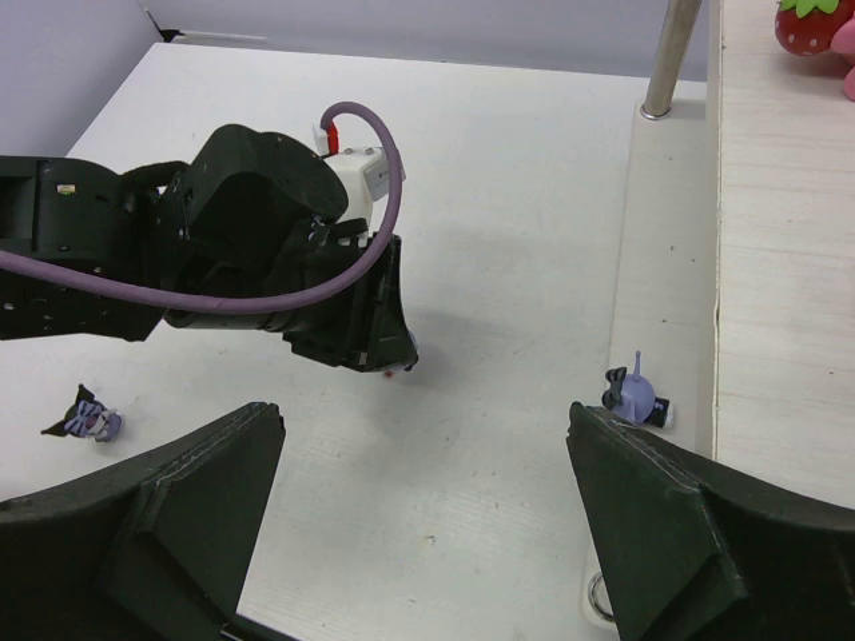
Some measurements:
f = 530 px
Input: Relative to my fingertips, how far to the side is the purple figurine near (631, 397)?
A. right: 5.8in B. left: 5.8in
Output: A
